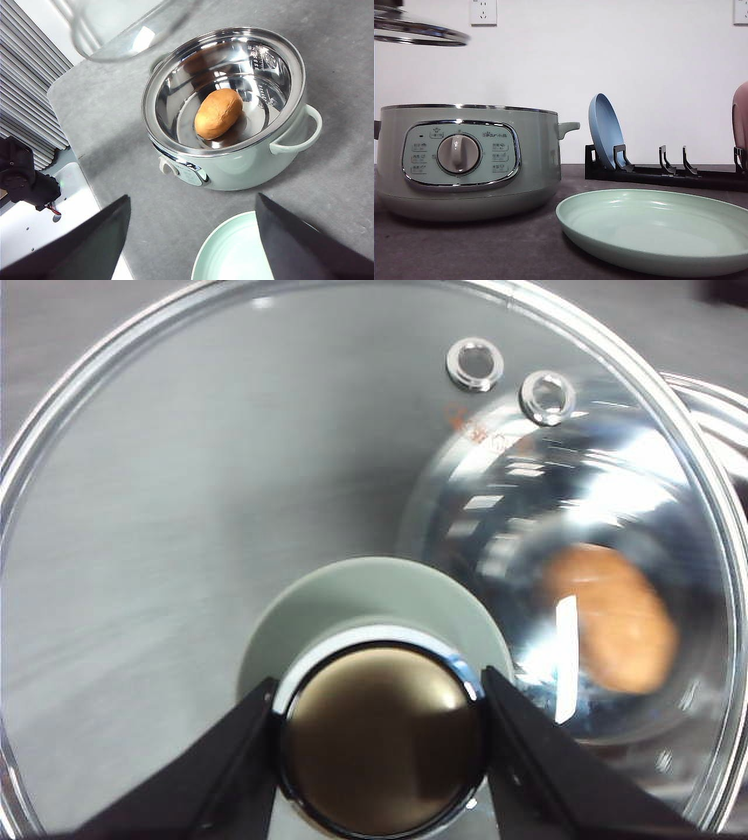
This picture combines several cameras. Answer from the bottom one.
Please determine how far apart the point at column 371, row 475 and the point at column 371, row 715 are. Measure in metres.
0.356 metres

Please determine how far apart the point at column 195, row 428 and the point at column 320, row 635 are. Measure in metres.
0.401 metres

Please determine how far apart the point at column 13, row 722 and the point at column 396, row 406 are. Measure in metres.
0.408 metres

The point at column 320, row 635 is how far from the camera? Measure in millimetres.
111 millimetres

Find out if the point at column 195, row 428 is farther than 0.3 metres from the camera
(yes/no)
yes

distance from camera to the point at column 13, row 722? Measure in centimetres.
43.2 centimetres

